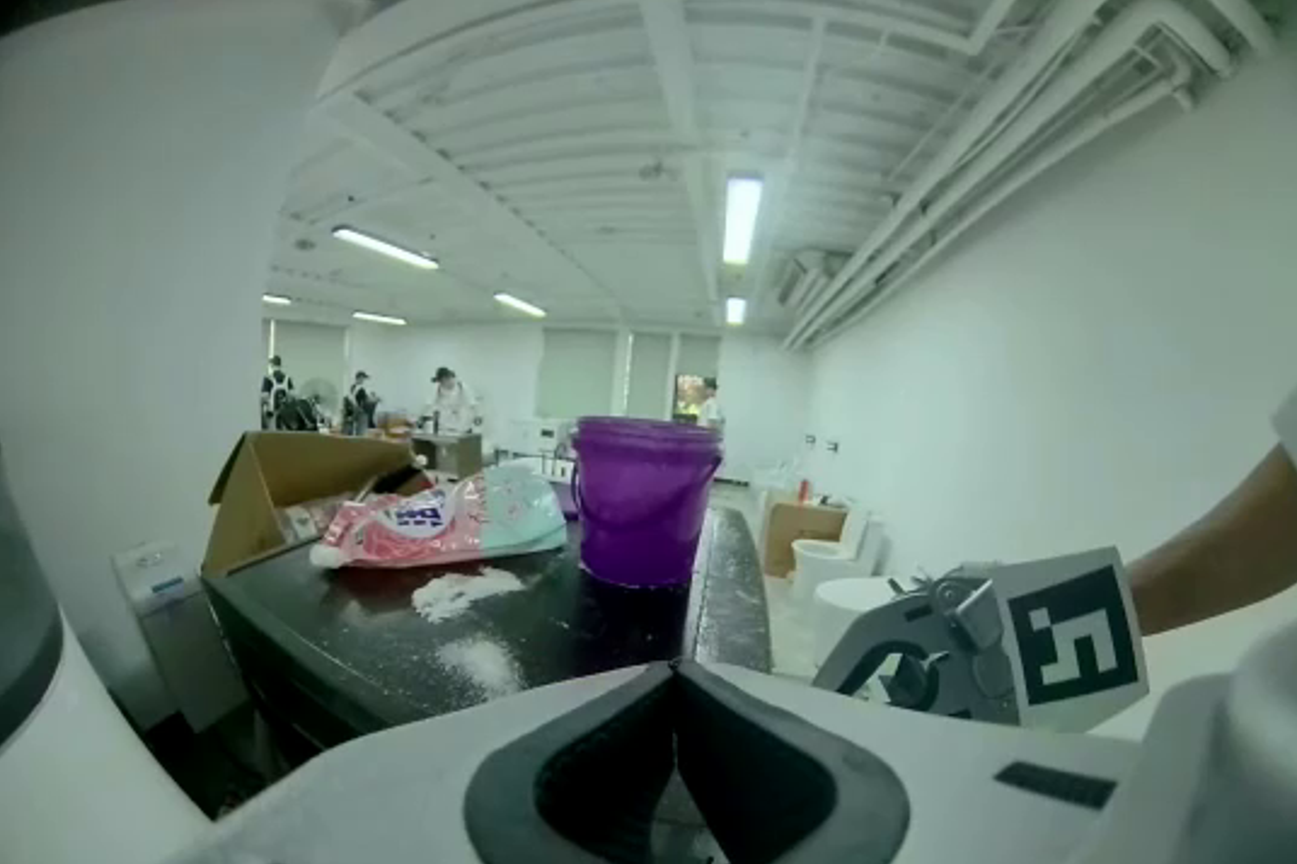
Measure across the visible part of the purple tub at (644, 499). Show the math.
Real span: about 13.8 cm
Opposite edges: (574, 503), (707, 503)
Span in the image = 707 - 574 = 133 px
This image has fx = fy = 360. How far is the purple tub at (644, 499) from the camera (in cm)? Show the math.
Depth = focal length * real span / span in the image = 360 * 13.8 / 133 = 37.4 cm
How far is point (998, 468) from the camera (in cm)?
137.8
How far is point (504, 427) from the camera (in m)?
5.128
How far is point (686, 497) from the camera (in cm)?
35.7
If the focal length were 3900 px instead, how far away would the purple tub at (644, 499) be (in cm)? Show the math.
Depth = focal length * real span / span in the image = 3900 * 13.8 / 133 = 404.7 cm
